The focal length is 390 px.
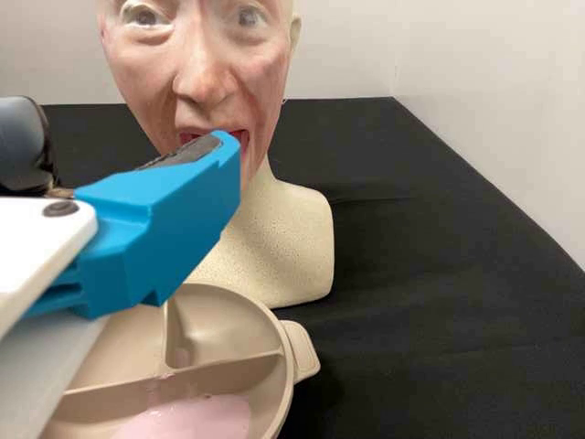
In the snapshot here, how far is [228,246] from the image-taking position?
14.46 inches

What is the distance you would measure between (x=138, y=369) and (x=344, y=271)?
213 mm

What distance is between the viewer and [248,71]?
0.24m

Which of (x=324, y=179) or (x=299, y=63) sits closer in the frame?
(x=324, y=179)

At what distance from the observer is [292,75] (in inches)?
37.63

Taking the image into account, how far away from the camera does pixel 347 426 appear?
0.28 meters

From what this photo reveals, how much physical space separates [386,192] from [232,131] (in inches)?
13.62

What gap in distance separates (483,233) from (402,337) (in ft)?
0.65

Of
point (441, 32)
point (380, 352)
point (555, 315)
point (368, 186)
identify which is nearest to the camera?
point (380, 352)

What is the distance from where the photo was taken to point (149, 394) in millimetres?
274

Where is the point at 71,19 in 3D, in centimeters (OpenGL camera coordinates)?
(-48.1, 41.3, -84.6)

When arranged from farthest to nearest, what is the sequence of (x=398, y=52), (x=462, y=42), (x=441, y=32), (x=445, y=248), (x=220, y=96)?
(x=398, y=52), (x=441, y=32), (x=462, y=42), (x=445, y=248), (x=220, y=96)

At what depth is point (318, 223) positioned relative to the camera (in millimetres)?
398

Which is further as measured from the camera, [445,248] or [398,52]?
[398,52]

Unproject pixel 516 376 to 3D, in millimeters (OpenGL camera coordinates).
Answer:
(169, -126, -309)

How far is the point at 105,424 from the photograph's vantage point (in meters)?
0.27

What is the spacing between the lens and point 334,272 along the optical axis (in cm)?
41.6

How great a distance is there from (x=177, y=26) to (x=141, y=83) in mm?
40

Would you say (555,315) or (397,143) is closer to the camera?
(555,315)

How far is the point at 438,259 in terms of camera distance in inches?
16.92

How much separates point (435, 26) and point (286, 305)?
635 mm

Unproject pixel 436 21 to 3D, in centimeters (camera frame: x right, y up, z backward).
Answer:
(25.9, 36.2, -74.6)

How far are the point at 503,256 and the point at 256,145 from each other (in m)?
0.31
